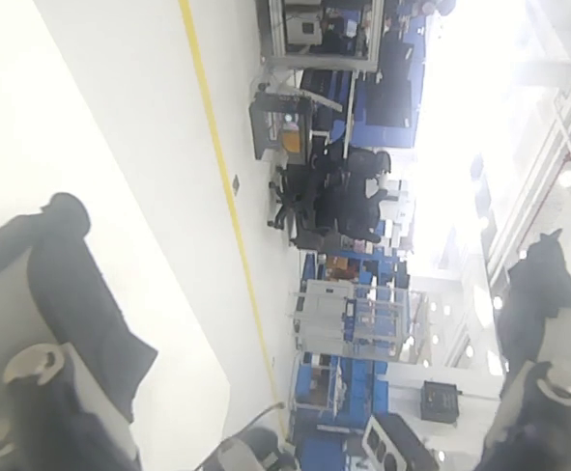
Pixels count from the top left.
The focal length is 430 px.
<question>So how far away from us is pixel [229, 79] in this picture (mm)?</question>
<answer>Estimated at 2687 mm.</answer>
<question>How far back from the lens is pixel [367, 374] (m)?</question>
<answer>I'd estimate 6.519 m.</answer>
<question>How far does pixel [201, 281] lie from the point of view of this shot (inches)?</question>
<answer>Pixel [201, 281] sits about 101.8 in away.</answer>
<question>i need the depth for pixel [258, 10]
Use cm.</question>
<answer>Close to 312.6 cm.</answer>
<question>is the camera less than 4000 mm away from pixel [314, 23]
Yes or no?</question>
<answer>Yes</answer>
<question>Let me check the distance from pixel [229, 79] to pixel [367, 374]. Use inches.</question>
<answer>Estimated: 204.2 in.</answer>
